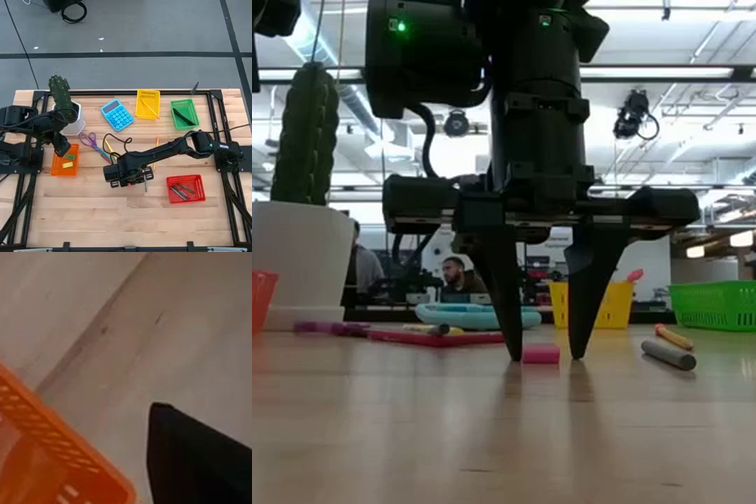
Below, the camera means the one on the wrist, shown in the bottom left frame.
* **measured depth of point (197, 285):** 35.5 centimeters
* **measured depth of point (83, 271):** 32.5 centimeters
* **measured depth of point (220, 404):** 36.6 centimeters
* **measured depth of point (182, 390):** 35.5 centimeters
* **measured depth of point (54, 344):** 32.0 centimeters
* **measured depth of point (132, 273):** 33.7 centimeters
